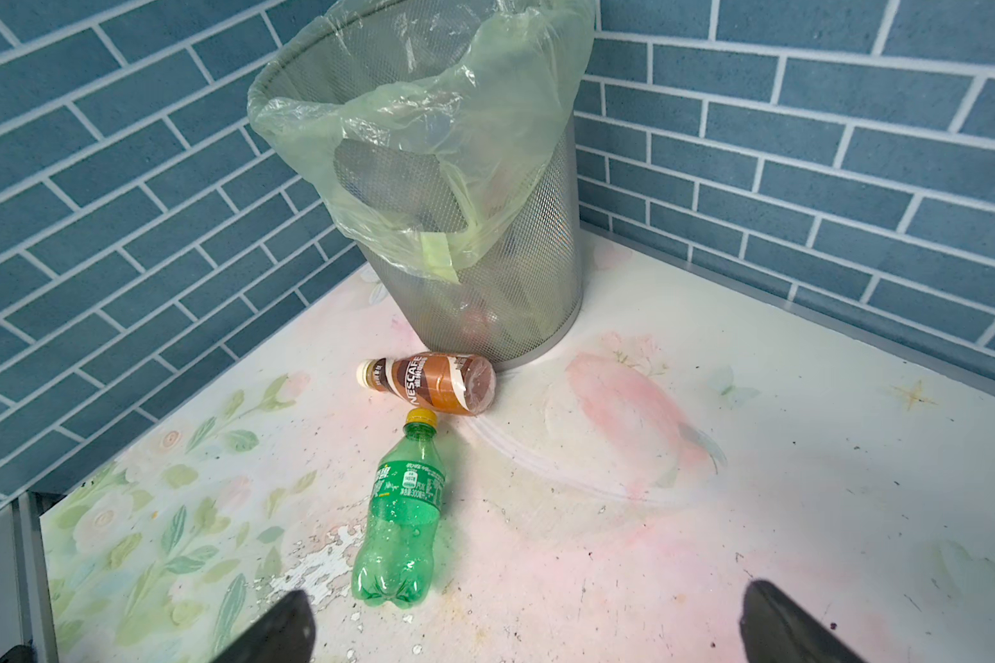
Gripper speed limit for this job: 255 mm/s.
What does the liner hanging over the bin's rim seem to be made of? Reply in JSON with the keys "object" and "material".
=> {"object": "bin liner", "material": "thin plastic"}
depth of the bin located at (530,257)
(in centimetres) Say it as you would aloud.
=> forty centimetres
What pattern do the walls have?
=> Blue bricks with pale lines
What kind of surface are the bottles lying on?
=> A worn, pale floral-print surface
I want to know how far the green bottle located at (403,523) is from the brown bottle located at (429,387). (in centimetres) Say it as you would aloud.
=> thirteen centimetres
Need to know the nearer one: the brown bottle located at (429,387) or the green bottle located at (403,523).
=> the green bottle
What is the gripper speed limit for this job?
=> 255 mm/s
